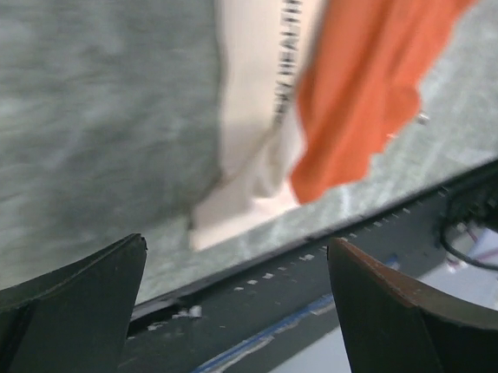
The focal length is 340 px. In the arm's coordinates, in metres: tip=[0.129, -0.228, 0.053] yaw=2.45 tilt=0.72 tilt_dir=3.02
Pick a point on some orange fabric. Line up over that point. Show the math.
Orange fabric: at (381, 40)
Spot straight below the gripper: (190, 203)
Gap right in the image: about 0.115 m
Gap up in the image: about 0.076 m
Image right, in the arm's axes = (cos(yaw), sin(yaw)) = (cos(2.45), sin(2.45)) = (-0.770, 0.638)
Image up, in the arm's axes = (-sin(yaw), cos(yaw)) = (-0.638, -0.770)
Move = gap right * image right + gap up * image up = 0.115 * (-0.770, 0.638) + 0.076 * (-0.638, -0.770) = (-0.137, 0.015) m
Goal = tip + move = (0.129, -0.228) + (-0.137, 0.015) = (-0.008, -0.213) m
Distance to move = sqrt((-0.137)^2 + 0.015^2) = 0.138 m
Already lined up (within 0.02 m)? 0.138 >= 0.02, so no
